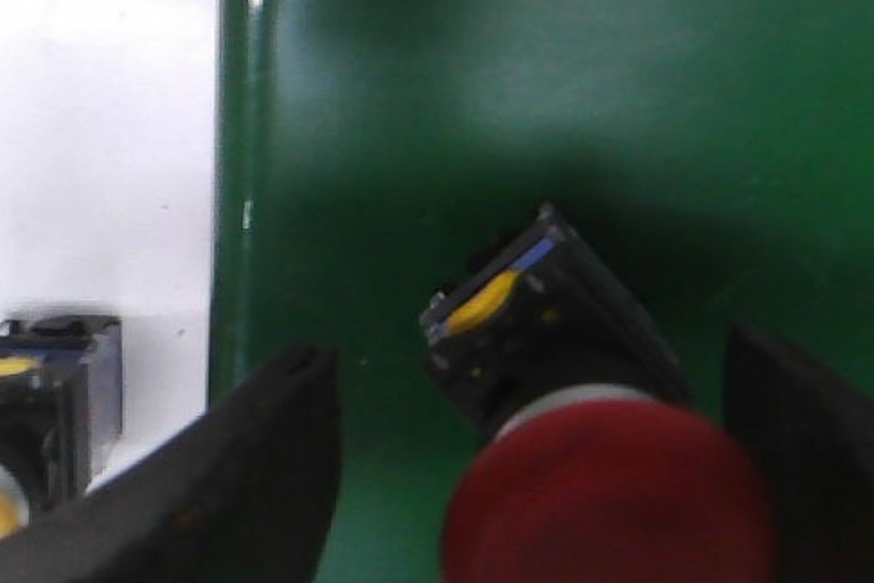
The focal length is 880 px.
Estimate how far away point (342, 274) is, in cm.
16.5
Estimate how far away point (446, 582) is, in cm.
10.2
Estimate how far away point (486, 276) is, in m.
0.140
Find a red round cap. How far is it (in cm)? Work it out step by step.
Position in the image: (608, 537)
Endpoints: (445, 533), (772, 533)
Span in pixels = 772 - 445 = 327 px
Actual span ~ 3.8 cm
Depth = focal length * actual span / span in pixels = 880 * 3.8 / 327 = 10.2 cm
